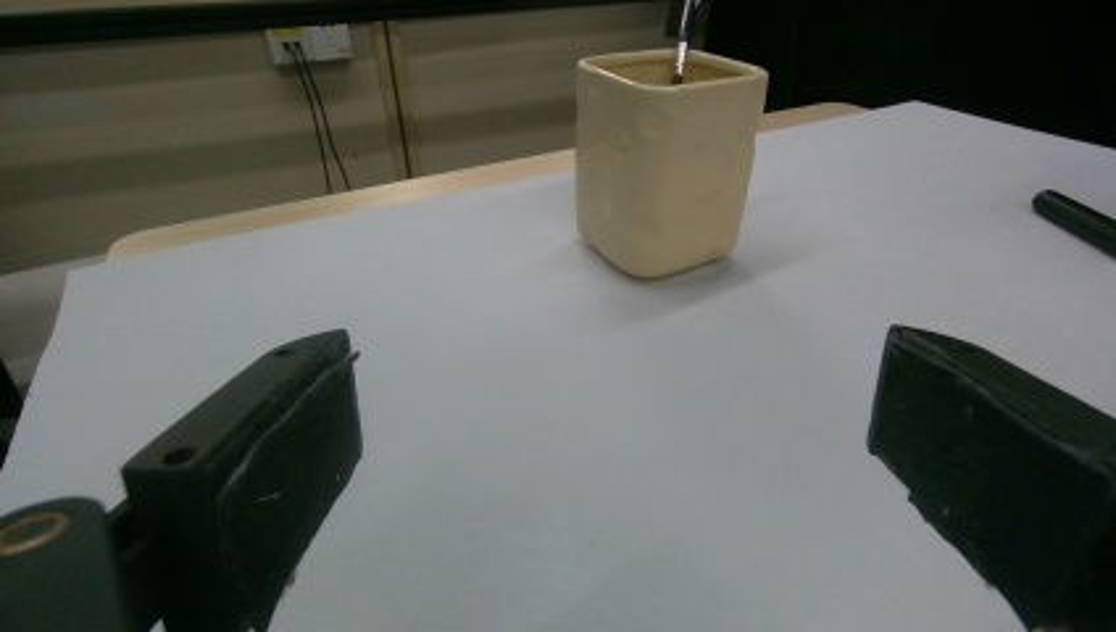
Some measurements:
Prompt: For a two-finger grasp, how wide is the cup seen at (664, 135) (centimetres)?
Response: 9.5 centimetres

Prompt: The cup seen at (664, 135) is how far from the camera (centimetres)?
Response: 27.3 centimetres

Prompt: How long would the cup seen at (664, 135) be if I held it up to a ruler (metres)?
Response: 0.134 metres

